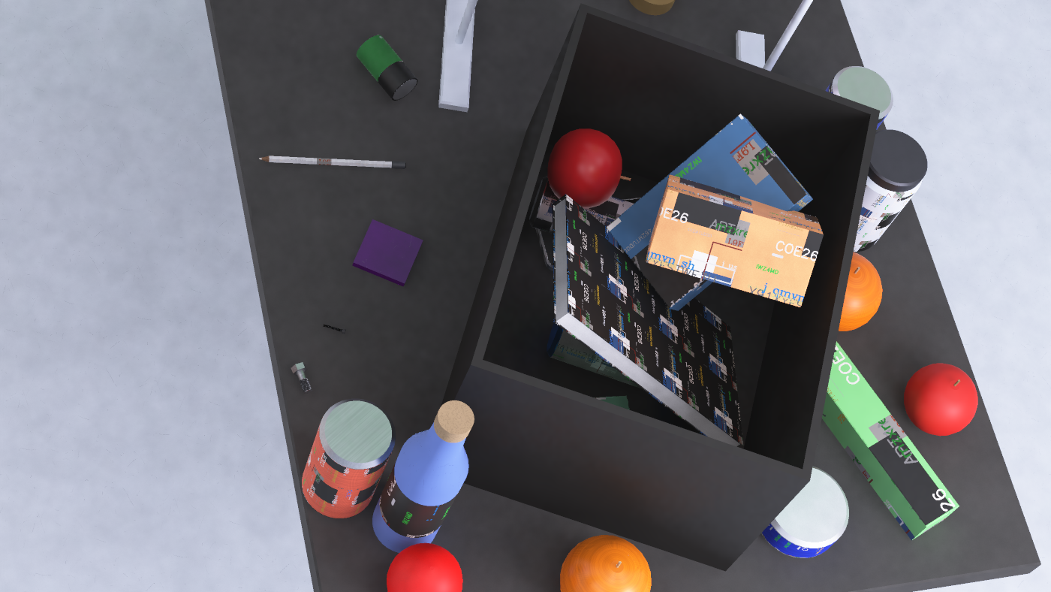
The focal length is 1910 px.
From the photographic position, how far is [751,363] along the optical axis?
189.7cm

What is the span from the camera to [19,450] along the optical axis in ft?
7.862

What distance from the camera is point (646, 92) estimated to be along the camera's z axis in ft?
6.085

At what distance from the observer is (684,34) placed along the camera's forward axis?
2078 mm

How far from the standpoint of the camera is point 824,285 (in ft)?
5.736

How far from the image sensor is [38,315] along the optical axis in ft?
8.163

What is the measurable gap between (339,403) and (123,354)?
3.027ft

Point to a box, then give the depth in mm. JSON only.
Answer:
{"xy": [883, 451], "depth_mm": 1845}

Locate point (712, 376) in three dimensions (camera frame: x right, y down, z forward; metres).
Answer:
(0.173, 0.075, 1.776)

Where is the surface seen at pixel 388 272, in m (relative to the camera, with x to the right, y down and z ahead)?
(-0.132, -0.023, 1.846)

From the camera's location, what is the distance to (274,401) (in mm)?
2509

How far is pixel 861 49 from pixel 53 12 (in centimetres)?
124.2

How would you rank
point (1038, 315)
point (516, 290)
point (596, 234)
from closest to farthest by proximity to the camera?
point (596, 234) < point (516, 290) < point (1038, 315)

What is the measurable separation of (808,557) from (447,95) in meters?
0.587

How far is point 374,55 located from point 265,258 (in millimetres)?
250

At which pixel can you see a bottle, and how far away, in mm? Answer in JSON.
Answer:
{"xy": [425, 480], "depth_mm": 1592}

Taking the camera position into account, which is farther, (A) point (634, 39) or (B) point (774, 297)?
(A) point (634, 39)

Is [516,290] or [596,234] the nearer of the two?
[596,234]

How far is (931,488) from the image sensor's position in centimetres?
183.8
